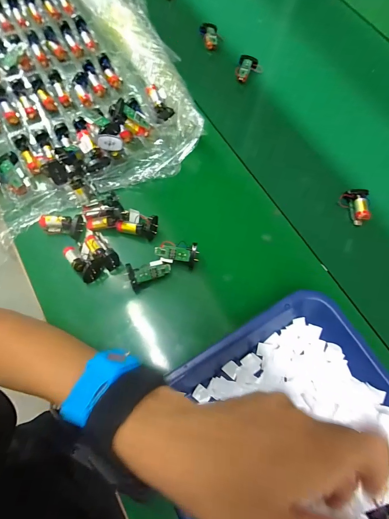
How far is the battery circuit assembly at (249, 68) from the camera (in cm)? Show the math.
Edge pixels: (243, 54), (243, 84)
Actual size ≈ 5.2 cm
Apparent size = 84 − 54 = 30 px
Focal length ≈ 280 px
Distance = focal length × actual size ÷ apparent size = 280 × 5.2 ÷ 30 = 48.5 cm
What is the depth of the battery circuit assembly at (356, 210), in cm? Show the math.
Edge pixels: (355, 189), (355, 226)
Actual size ≈ 5.4 cm
Apparent size = 226 − 189 = 37 px
Distance = focal length × actual size ÷ apparent size = 280 × 5.4 ÷ 37 = 40.9 cm
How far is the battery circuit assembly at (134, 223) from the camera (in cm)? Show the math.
Edge pixels: (116, 221), (157, 233)
Actual size ≈ 5.6 cm
Apparent size = √((157 − 116)² + (233 − 221)²) = 43 px
Distance = focal length × actual size ÷ apparent size = 280 × 5.6 ÷ 43 = 36.5 cm
